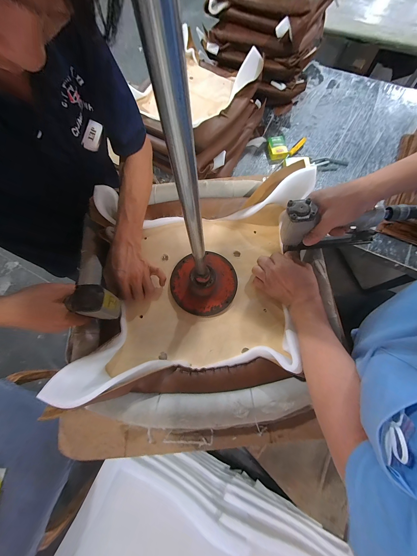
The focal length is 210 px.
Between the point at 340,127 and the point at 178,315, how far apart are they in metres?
1.277

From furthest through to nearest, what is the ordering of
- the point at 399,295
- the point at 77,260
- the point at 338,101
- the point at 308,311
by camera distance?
the point at 338,101, the point at 77,260, the point at 308,311, the point at 399,295

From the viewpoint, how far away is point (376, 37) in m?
1.516

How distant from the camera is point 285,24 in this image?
0.821 m

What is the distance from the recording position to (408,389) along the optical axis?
0.583ft

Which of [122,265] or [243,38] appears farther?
[243,38]

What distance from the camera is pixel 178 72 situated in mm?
111

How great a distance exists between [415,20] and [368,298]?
8.242 feet

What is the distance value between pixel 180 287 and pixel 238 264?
5.72 inches

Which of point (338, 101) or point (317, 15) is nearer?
point (317, 15)

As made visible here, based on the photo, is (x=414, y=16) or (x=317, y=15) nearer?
(x=317, y=15)

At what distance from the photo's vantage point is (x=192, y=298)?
450mm

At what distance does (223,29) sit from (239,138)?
46.8 centimetres

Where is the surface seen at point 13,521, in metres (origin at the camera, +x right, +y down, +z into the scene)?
(-0.608, 0.760, 0.656)

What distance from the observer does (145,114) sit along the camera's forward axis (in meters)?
0.839

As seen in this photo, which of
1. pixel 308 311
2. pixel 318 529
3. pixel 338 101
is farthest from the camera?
pixel 338 101

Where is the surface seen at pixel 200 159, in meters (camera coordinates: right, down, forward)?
(-0.031, -0.487, 0.860)

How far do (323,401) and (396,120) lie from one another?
4.949 feet

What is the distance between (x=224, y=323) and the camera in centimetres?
44.6

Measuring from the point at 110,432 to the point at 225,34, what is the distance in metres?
1.500

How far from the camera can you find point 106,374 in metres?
0.423

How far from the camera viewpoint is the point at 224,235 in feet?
1.659

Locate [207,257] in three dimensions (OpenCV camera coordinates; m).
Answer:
(-0.001, -0.047, 0.481)
